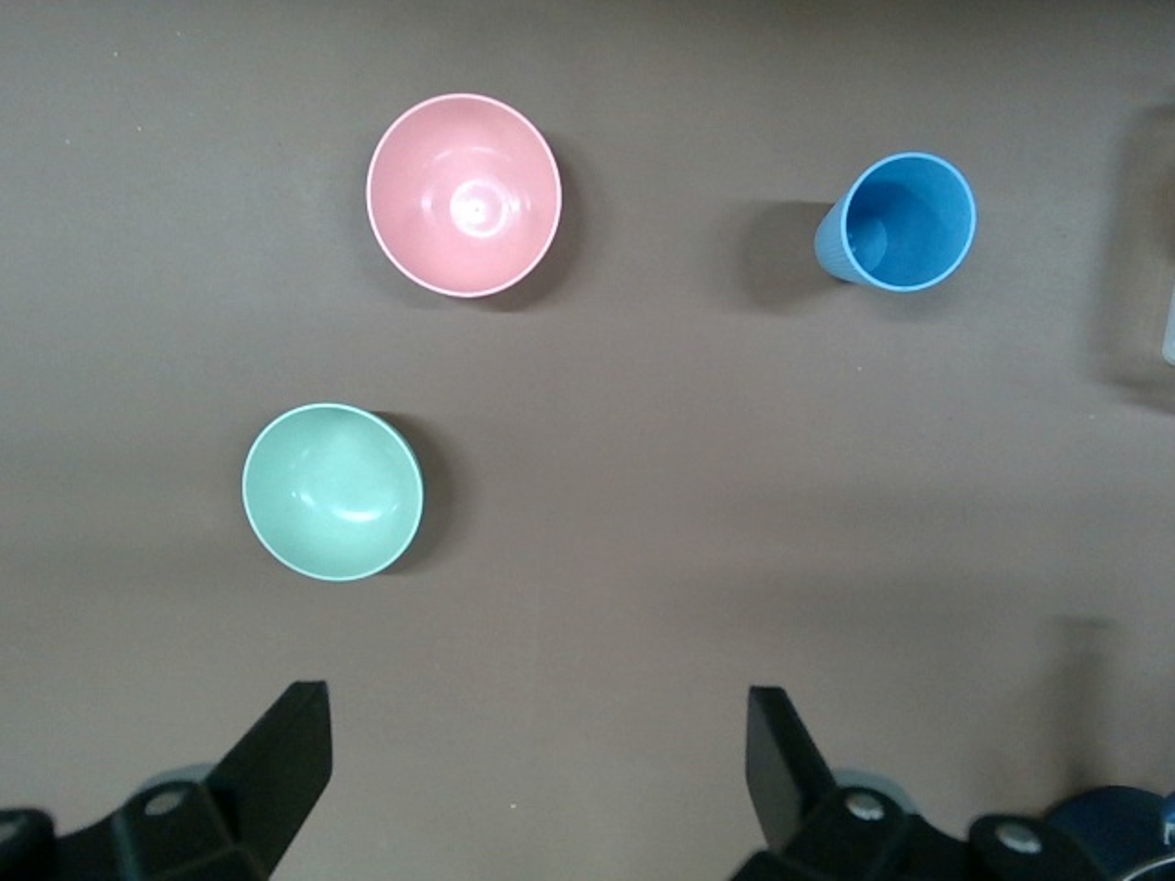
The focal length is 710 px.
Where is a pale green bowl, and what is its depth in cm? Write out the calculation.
Pixel: (335, 492)
Endpoints: (243, 492), (423, 492)
Apparent size = 423 - 243 = 180 px
Actual size ≈ 13.2 cm
Distance = focal length · actual size / apparent size = 710 · 13.2 / 180 = 52.1 cm
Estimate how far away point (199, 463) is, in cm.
57.9
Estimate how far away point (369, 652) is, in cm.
60.0
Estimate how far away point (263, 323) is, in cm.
55.9
